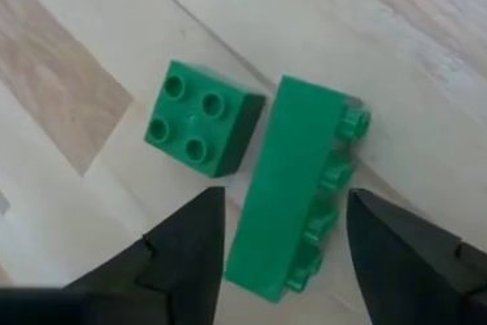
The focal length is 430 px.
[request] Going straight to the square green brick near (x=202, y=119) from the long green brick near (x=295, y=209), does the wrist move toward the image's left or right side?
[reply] Left.
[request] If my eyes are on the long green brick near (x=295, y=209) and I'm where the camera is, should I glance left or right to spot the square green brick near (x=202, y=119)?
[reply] Left.
